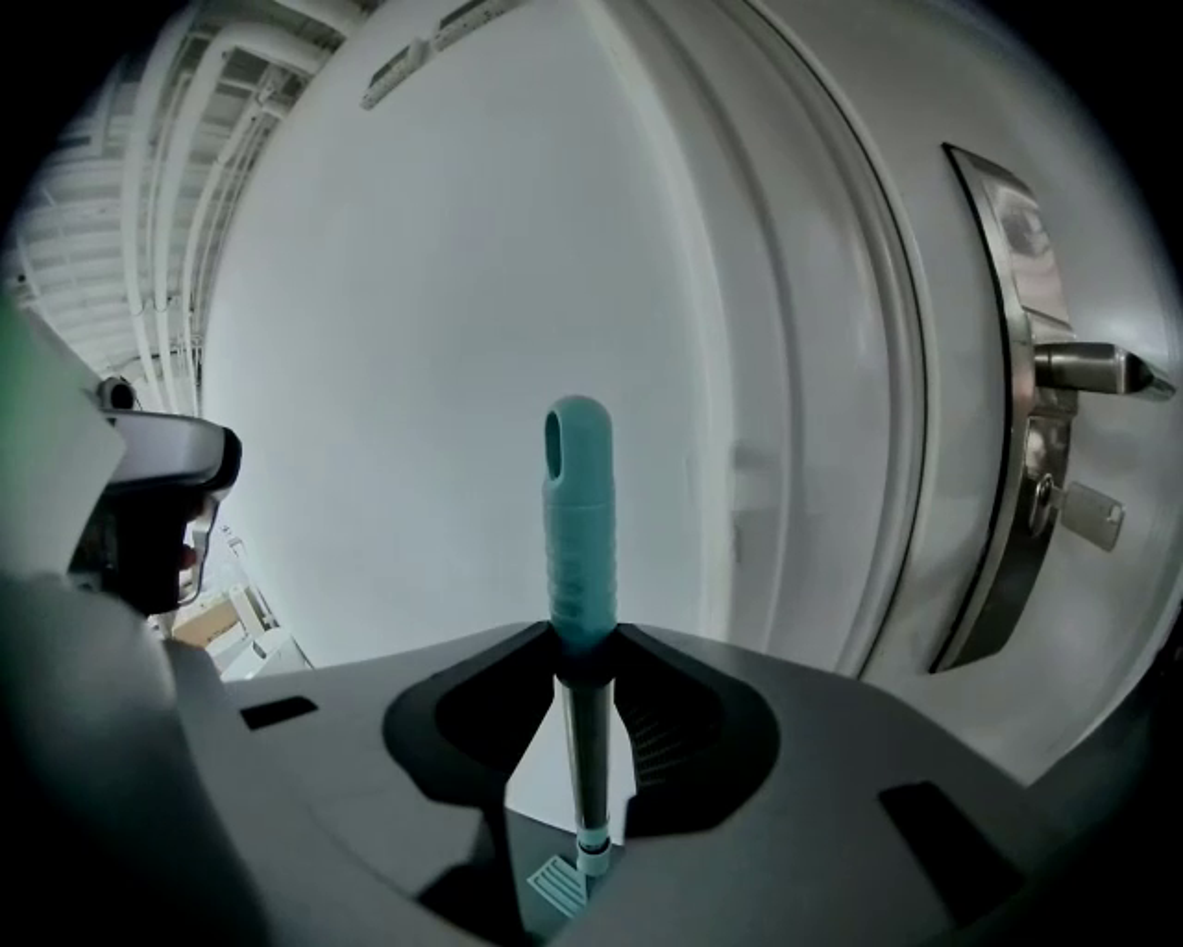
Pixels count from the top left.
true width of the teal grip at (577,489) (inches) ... 0.9
